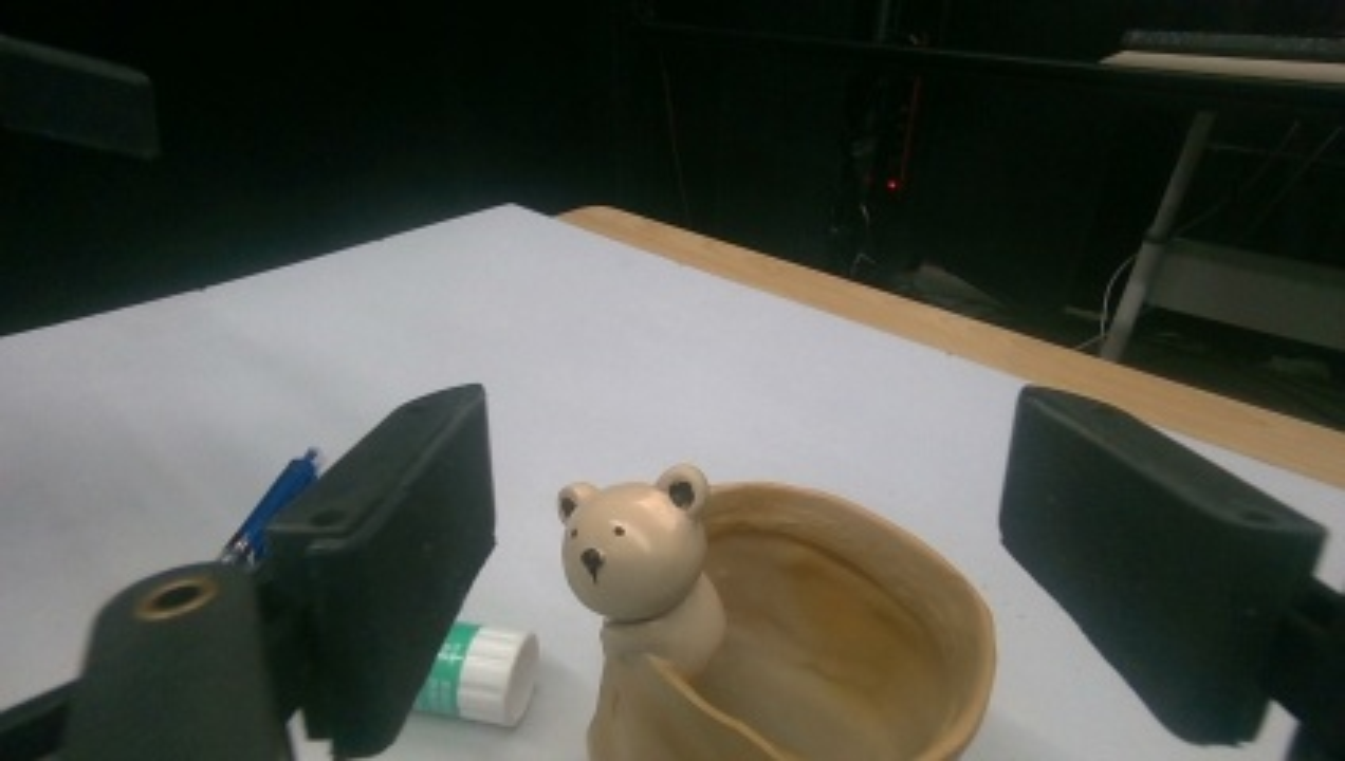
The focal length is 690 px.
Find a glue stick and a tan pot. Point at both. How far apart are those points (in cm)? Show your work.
Glue stick: at (483, 673), depth ≈ 18.6 cm
Tan pot: at (848, 673), depth ≈ 18.3 cm
Gap in the image plane ≈ 9.8 cm
Depth gap = 18.6 − 18.3 = 0.3 cm
Distance = √(gap in the image plane² + depth gap²) = √(9.8² + 0.3²) = 9.8 cm
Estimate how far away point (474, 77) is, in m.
1.143
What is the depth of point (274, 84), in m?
0.913
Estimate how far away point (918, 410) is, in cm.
33.8
